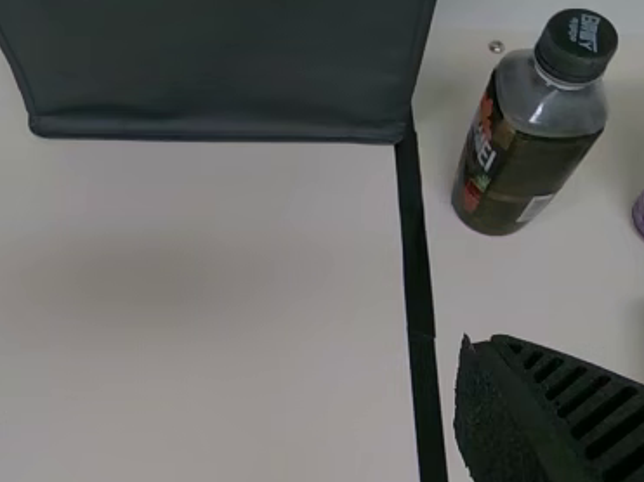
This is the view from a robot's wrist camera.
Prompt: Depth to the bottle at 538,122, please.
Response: 39.7 cm.

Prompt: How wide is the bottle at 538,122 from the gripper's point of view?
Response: 7.2 cm.

